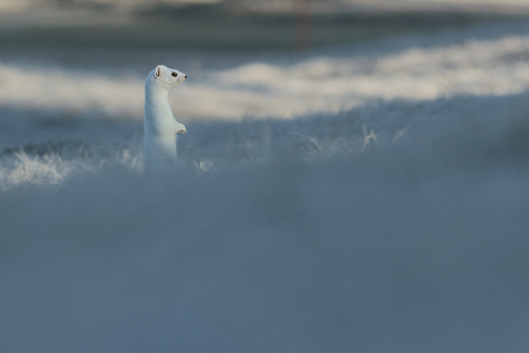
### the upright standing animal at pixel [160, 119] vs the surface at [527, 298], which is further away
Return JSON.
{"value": "upright standing animal at pixel [160, 119]"}

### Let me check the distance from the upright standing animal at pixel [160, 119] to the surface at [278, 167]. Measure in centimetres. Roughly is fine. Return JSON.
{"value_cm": 28}

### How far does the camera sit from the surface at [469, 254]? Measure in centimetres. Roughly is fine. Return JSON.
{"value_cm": 68}

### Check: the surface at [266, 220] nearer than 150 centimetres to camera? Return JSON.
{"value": true}

